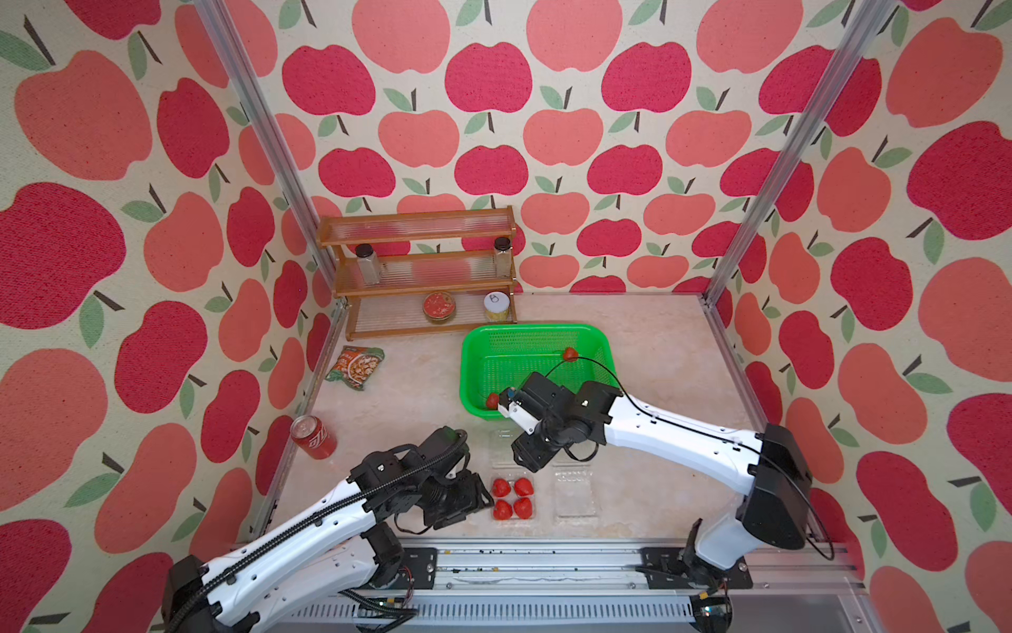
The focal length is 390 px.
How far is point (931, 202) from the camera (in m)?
0.615
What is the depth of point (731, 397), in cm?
101.6
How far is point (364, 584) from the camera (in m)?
0.631
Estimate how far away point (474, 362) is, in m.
1.033
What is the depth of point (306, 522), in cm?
47.3
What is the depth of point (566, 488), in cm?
85.7
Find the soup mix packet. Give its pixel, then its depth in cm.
(356, 366), 104.0 cm
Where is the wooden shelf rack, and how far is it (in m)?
(398, 274), 1.168 m
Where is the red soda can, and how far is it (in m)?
(309, 432), 0.819 m
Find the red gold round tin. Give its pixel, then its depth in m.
(439, 307), 1.138 m
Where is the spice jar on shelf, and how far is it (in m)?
(503, 251), 1.002 m
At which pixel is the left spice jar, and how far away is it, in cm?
(366, 254), 98.6 cm
